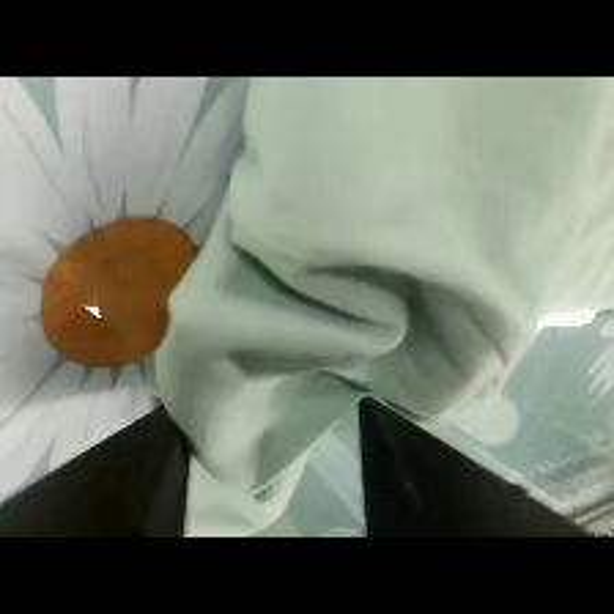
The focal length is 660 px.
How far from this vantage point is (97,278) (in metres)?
0.137

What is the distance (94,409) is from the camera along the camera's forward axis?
0.518ft

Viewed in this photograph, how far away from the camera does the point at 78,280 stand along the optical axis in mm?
136

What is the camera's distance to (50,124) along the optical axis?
11.7 cm

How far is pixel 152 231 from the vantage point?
0.139 m

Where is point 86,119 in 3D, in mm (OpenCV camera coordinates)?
(-36, -36, 120)

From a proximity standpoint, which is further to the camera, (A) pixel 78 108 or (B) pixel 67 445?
(B) pixel 67 445

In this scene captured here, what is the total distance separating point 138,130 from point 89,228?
2.2 cm

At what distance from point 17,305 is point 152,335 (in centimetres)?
3.1

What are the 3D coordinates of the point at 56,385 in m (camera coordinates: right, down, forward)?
(-0.052, 0.015, 0.148)

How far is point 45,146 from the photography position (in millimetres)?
119

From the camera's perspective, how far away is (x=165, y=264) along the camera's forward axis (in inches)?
5.64

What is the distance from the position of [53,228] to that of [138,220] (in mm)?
17

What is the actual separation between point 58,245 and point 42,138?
2.2cm

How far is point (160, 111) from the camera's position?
0.415ft

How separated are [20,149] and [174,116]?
0.029 metres

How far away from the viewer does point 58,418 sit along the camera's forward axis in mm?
154

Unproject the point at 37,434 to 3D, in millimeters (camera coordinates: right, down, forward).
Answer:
(-58, 27, 153)
